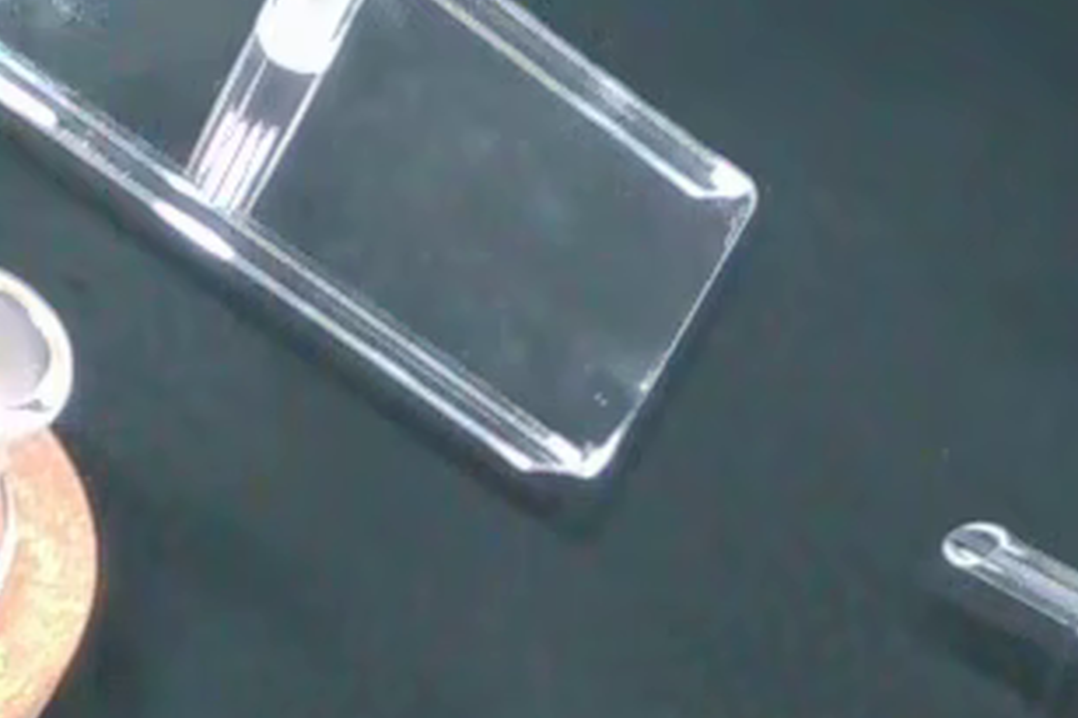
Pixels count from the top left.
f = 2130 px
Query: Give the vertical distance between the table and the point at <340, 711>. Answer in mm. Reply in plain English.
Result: It's 0 mm up.
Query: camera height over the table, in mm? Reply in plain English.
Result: It's 344 mm up.
